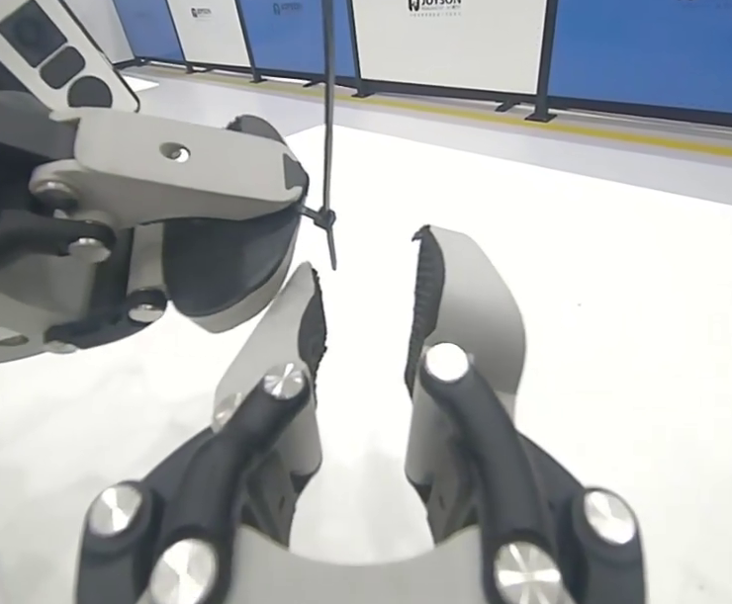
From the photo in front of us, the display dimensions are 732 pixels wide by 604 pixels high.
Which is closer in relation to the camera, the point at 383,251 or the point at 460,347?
the point at 460,347

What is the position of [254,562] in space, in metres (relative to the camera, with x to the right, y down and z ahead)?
(-0.015, 0.035, 0.064)

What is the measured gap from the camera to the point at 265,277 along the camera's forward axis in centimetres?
10.9

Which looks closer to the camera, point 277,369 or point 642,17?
point 277,369

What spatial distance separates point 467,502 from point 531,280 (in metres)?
0.313

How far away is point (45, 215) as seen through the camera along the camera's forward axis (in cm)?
10.0

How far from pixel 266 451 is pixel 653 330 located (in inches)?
12.26

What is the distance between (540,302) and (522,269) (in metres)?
0.042

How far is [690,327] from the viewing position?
0.296m

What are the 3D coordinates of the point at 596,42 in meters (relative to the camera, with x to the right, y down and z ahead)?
(0.988, -1.113, 1.728)

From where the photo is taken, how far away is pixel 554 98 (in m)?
1.996

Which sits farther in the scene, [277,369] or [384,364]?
[384,364]

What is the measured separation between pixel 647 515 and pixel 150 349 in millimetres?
342

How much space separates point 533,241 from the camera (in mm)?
391

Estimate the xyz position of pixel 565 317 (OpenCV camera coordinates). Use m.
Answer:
(0.149, 0.011, 0.322)

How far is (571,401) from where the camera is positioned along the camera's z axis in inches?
10.62

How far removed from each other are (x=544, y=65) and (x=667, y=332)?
209.3cm

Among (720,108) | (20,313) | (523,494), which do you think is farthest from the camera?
(720,108)

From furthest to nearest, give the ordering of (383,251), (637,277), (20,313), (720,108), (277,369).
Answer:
(720,108), (383,251), (637,277), (20,313), (277,369)

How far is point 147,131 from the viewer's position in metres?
0.100

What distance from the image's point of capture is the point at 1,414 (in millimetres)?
331

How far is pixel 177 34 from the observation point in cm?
358.3
